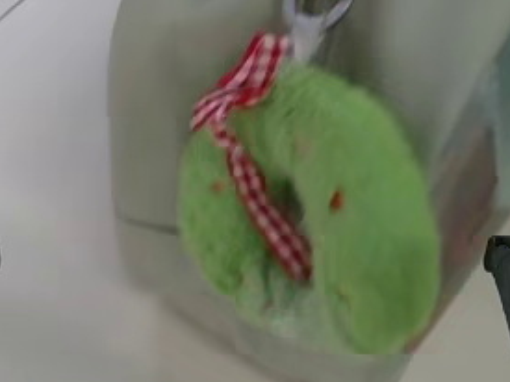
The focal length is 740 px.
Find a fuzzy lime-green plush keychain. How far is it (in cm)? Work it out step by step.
Position in the image: (331, 151)
Edges: (235, 109), (406, 342)
Size in the image = sqrt((406 - 235)**2 + (342 - 109)**2) = 289 px
Actual size ~ 5.2 cm
Depth = focal length * actual size / size in the image = 740 * 5.2 / 289 = 13.3 cm
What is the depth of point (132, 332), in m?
0.256
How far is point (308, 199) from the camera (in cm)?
12.9
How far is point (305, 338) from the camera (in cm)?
14.4
